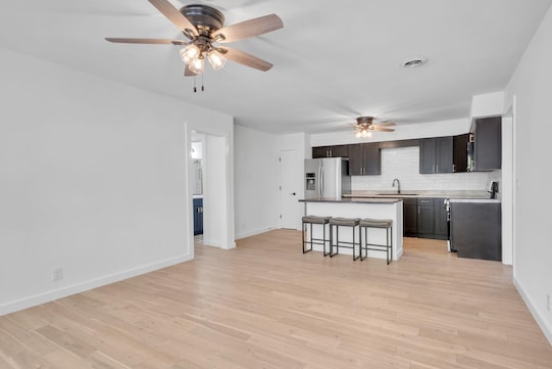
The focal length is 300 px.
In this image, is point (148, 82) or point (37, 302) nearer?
point (37, 302)

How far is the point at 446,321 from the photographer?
2.71 metres

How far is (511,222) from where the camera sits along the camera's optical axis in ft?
14.6

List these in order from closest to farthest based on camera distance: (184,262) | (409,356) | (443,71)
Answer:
1. (409,356)
2. (443,71)
3. (184,262)

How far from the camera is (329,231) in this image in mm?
5379

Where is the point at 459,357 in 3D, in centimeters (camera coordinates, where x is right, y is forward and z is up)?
(130, 217, -122)

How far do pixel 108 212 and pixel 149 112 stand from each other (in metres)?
1.47

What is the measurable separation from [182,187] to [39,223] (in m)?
1.92

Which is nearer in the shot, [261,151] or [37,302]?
[37,302]

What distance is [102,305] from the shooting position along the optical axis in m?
3.08

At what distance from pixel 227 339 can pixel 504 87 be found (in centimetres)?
461

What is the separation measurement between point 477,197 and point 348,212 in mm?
2087

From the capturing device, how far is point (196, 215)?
725cm

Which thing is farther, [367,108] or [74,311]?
[367,108]

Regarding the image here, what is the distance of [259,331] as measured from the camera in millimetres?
2546

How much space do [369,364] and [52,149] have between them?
3.62 m

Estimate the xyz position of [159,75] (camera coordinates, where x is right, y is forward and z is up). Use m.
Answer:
(-1.39, 3.52, 1.31)

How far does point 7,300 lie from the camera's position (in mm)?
2860

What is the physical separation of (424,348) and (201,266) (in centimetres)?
314

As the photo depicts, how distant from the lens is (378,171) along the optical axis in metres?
7.13

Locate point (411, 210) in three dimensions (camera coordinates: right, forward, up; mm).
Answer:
(2886, 6450, -538)

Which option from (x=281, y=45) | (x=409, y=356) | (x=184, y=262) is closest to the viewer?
(x=409, y=356)

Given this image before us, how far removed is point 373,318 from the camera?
9.10 feet
